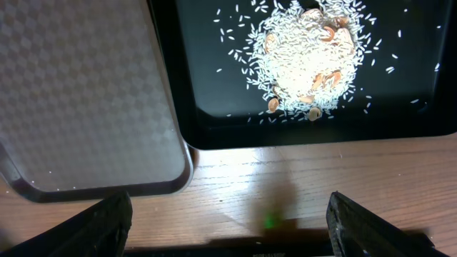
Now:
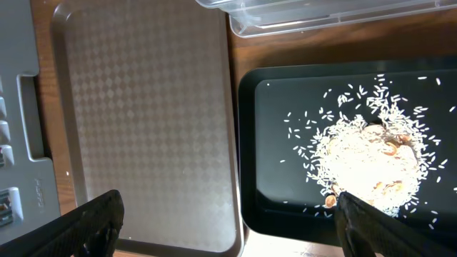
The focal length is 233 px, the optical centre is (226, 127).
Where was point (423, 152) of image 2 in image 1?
[359, 35]
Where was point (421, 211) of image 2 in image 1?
[357, 98]
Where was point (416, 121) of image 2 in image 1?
[353, 0]
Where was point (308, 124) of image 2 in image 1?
[241, 21]
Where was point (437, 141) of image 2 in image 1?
[373, 20]
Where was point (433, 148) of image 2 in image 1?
[368, 29]
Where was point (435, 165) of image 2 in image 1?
[371, 47]
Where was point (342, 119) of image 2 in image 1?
[277, 9]
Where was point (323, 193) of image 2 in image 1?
[265, 98]
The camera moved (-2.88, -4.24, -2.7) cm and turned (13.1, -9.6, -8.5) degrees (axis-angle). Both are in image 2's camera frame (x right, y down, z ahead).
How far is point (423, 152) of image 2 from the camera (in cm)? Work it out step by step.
Match in image 1: (359, 35)
Lens distortion: small
Without the rotation = (359, 35) rotated by (-13.1, 9.6, 8.5) degrees = (417, 109)
Parallax in y = 109 - 152 = -43 px
Pixels from centre = 109 - 127 = -18 px
Depth = (focal length × move down - pixels from centre × move ahead) / parallax = (233 × (-4.24) - (-18) × (-2.7)) / (-43) = (-987.92 - 48.6) / (-43) = -1036.52 / (-43) = 24.1 cm
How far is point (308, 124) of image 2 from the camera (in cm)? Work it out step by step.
Match in image 1: (241, 21)
Lens distortion: small
Without the rotation = (241, 21) rotated by (-13.1, 9.6, 8.5) degrees = (290, 84)
Parallax in y = 84 - 124 = -40 px
Pixels from centre = 84 - 127 = -43 px
Depth = (focal length × move down - pixels from centre × move ahead) / parallax = (233 × (-4.24) - (-43) × (-2.7)) / (-40) = (-987.92 - 116.1) / (-40) = -1104.02 / (-40) = 27.6 cm
